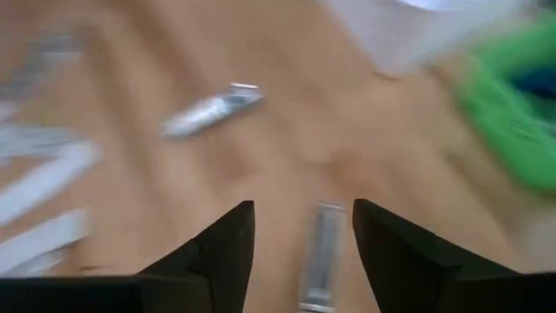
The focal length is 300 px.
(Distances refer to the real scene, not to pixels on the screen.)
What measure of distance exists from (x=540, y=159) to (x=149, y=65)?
319 millimetres

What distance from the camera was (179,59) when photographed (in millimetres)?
279

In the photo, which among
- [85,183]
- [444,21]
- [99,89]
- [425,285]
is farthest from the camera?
[99,89]

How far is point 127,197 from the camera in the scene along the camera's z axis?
0.234 meters

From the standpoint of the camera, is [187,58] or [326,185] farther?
[187,58]

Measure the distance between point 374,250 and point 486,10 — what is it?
0.307 meters

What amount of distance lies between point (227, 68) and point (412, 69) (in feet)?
0.544

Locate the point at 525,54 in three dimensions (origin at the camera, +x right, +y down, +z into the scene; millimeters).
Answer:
(195, -81, 231)

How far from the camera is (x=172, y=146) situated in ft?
0.814

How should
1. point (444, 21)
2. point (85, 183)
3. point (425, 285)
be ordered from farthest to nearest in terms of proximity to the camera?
point (85, 183)
point (444, 21)
point (425, 285)

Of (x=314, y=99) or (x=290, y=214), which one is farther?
(x=314, y=99)

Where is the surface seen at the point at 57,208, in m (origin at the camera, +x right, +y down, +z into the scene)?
(-0.176, 0.041, 0.233)

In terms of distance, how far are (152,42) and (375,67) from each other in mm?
213

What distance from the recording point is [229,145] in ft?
0.809

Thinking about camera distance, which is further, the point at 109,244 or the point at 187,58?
the point at 187,58

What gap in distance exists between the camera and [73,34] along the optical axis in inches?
11.62

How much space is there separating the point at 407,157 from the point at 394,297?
0.591 feet

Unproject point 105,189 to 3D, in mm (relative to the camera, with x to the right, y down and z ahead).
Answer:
(-139, 26, 237)

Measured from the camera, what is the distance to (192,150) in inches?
9.70

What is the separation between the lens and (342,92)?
0.851ft

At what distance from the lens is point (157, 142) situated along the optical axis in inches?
9.85

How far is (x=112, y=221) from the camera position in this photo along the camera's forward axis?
22.8 centimetres

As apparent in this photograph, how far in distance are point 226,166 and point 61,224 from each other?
136mm
